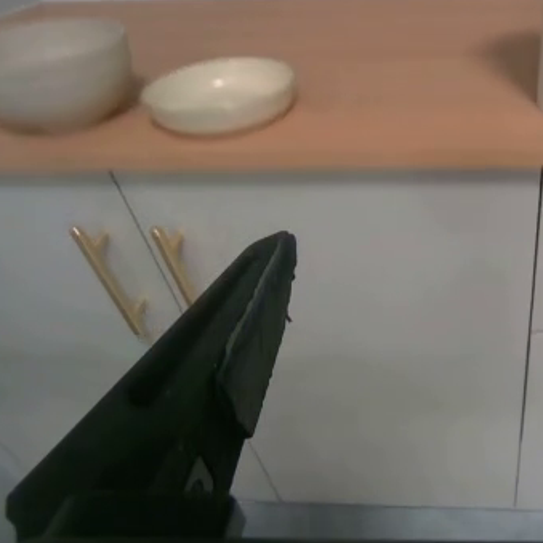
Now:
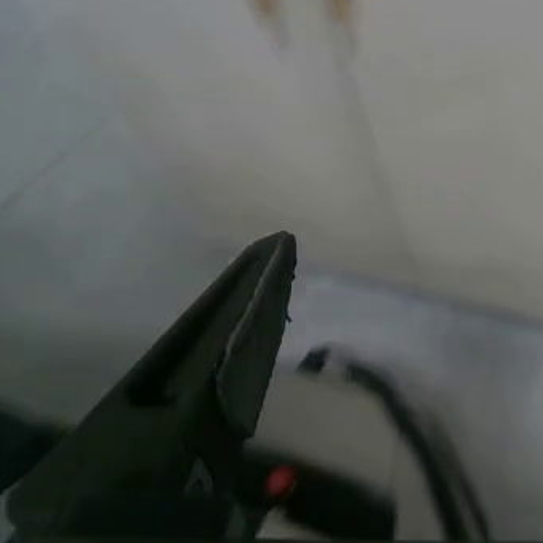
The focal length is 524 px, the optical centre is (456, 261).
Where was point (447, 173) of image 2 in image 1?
[304, 419]
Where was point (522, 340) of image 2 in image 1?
[381, 517]
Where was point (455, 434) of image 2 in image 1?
out of view
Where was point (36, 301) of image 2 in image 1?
out of view
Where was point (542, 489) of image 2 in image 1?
out of view
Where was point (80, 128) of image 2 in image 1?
out of view
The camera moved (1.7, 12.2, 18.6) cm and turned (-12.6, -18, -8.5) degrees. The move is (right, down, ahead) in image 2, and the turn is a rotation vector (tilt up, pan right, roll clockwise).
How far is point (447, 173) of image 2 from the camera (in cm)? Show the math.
Same point in image 1: (304, 419)
Lens distortion: small
Without the rotation = (304, 419) rotated by (12.6, 18, 8.5) degrees = (463, 285)
Disparity in y = 285 - 173 = 112 px
Pixels from centre = 285 - 261 = 24 px
Depth = (focal length * move down - pixels from centre * move ahead) / disparity = (524 * 12.2 - 24 * 18.6) / 112 = (6392.8 - 446.4) / 112 = 5946.4 / 112 = 53.1 cm
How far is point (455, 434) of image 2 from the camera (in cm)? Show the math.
Same point in image 1: out of view, so can't triangulate
Estimated depth: about 80.4 cm
